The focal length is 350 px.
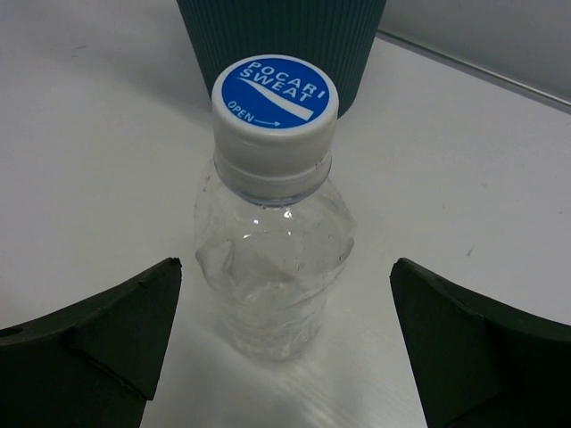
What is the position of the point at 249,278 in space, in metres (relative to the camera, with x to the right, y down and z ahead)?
(-0.014, 0.020, 0.114)

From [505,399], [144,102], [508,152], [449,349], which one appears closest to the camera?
[505,399]

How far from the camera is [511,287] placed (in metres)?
0.273

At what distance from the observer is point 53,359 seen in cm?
7.0

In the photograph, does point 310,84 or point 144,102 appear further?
point 144,102

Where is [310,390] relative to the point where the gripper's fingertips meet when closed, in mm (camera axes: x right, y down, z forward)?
(15, 95, 86)

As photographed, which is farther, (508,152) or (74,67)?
(74,67)

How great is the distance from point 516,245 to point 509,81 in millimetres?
234

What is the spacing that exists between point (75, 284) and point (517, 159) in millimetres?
407

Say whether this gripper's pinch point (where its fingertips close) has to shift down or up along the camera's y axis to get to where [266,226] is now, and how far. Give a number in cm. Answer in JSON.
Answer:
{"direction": "up", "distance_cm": 1.9}

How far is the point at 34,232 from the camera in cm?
28.9

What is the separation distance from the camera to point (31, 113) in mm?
356

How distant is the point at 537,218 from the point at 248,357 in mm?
271

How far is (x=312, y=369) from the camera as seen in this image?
0.241 meters

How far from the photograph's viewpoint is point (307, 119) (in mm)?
77

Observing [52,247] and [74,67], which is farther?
[74,67]

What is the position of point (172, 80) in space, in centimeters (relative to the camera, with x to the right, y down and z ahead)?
(-13.1, -15.2, 38.4)

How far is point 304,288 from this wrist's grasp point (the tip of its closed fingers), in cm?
2.7

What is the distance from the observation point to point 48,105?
362 millimetres

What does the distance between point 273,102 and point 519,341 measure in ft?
0.231

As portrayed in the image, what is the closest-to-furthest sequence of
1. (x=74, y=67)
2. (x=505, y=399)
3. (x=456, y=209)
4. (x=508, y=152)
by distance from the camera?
(x=505, y=399) < (x=456, y=209) < (x=508, y=152) < (x=74, y=67)

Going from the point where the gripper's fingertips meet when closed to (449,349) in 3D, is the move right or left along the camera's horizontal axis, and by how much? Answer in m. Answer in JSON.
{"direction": "right", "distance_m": 0.047}

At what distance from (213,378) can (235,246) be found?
169 millimetres

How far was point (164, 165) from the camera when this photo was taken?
326 mm

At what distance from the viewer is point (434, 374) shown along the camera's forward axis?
4.26 inches

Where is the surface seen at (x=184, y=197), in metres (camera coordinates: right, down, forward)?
(-0.095, -0.018, 0.309)

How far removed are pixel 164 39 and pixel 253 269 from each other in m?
0.412
